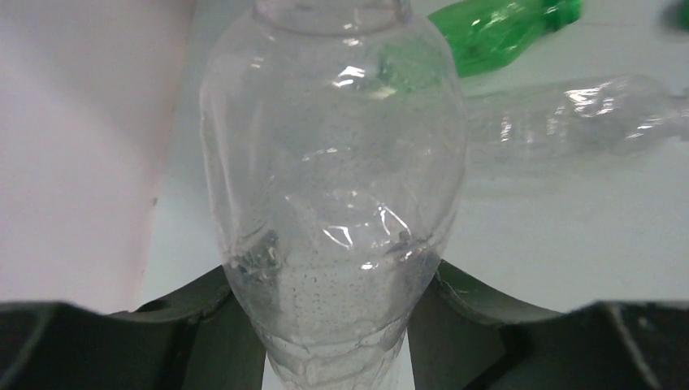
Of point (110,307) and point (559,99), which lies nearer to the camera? point (559,99)
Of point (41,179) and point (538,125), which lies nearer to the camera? point (538,125)
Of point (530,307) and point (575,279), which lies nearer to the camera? point (530,307)
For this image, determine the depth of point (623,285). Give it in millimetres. 250 mm
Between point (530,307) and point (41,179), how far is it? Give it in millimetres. 660 mm
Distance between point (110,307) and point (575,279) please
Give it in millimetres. 732 mm
